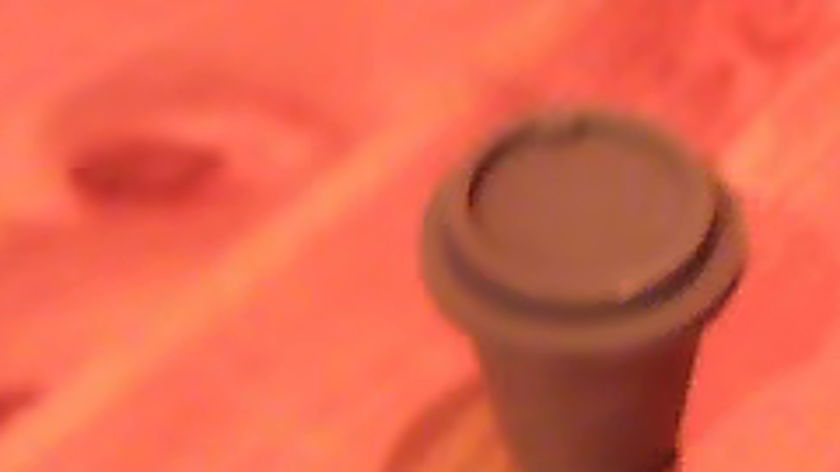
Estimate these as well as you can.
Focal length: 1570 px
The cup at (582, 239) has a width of 3 centimeters.
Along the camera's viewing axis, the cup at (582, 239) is 17 centimeters out.
